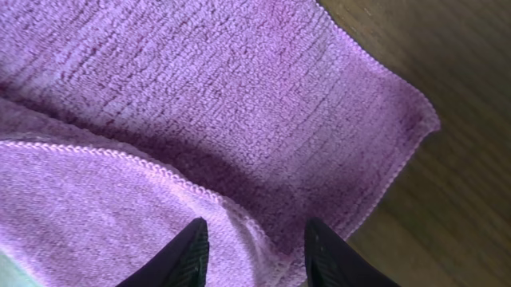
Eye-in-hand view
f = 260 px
Centering the claw on the purple cloth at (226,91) means moving it one centimetre to the left and four centimetres up.
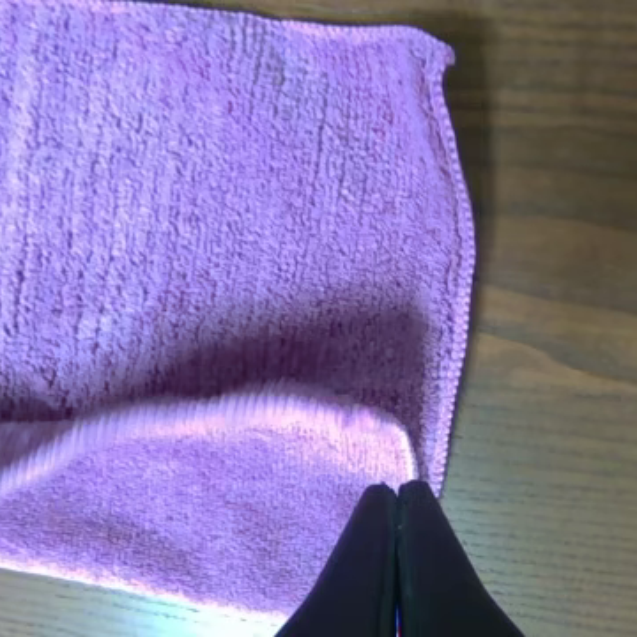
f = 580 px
Centering the claw on the purple cloth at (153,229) means moving it eight centimetres to the left and two centimetres up.
